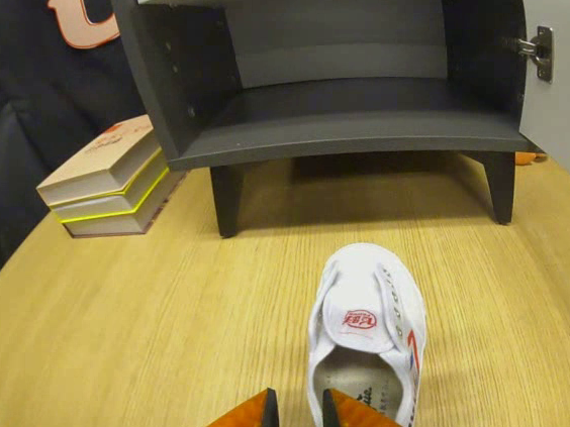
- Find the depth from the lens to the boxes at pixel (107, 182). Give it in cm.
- About 37.8 centimeters
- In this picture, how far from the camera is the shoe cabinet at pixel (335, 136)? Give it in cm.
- About 27.7 centimeters
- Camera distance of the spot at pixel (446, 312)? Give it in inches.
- About 9.4 inches
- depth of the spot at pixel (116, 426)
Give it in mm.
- About 191 millimeters
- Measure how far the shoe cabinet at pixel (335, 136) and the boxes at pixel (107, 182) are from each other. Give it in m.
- About 0.286 meters
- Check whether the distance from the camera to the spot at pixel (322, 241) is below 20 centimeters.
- No
